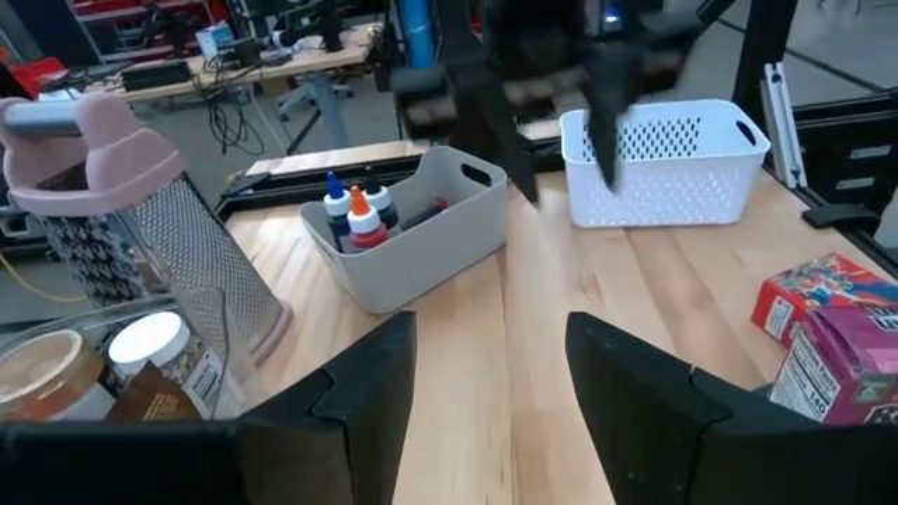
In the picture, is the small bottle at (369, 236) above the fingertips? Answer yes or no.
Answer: yes
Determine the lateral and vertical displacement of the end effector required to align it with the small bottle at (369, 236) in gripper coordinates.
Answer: 8.6 centimetres to the left, 6.7 centimetres down
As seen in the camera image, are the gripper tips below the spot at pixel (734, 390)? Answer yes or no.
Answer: no
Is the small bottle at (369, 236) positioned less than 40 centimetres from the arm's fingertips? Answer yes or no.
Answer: yes
